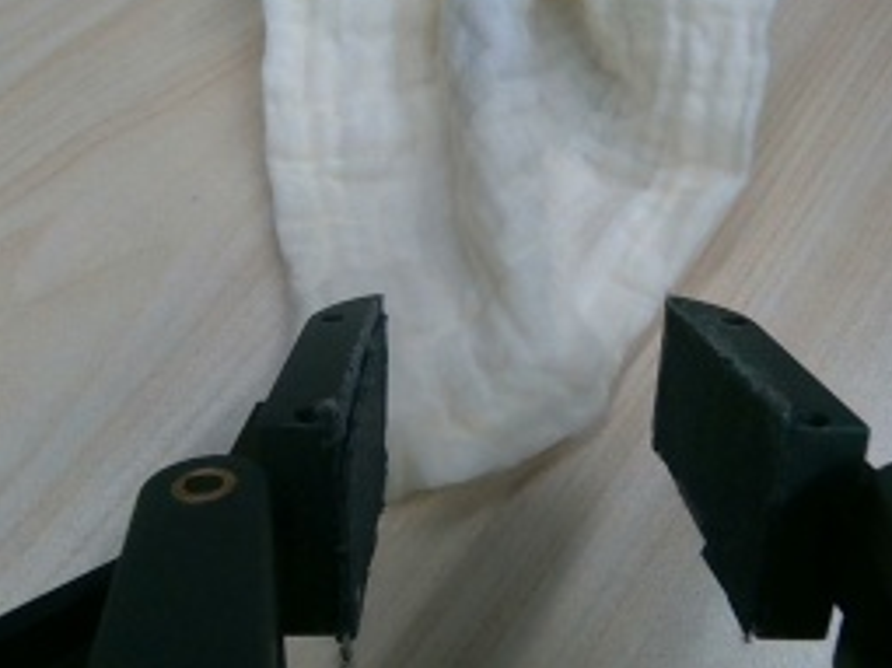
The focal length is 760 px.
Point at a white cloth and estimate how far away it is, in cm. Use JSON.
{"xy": [515, 61], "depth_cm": 14.3}
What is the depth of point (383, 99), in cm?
15.1
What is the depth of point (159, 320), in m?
0.135
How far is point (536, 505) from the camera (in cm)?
12.4
